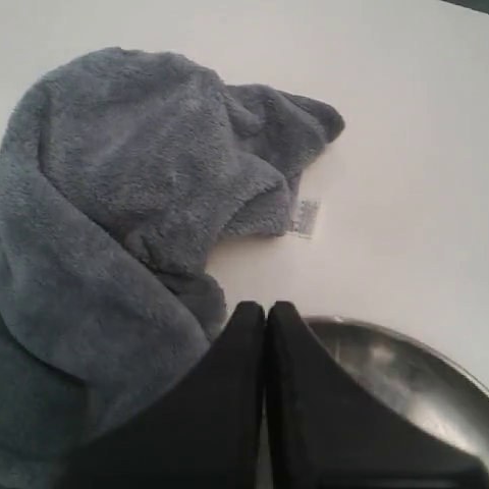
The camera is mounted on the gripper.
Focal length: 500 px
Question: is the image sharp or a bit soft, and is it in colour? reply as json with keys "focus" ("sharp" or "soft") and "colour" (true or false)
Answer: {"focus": "soft", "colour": true}

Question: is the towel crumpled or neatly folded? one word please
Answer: crumpled

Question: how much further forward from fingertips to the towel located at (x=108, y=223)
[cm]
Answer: 17.2 cm ahead.

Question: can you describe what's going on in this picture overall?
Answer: a fuzzy grey towel with a small white tag lies bunched up on a pale surface, filling much of the left side. at the bottom, dark gripper fingers reach into view in front of a shiny, round-edged metallic object that's partly cut off at the lower right.

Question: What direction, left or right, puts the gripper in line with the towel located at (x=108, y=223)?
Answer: The towel located at (x=108, y=223)? left.

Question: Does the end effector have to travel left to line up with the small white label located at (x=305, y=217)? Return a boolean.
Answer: false

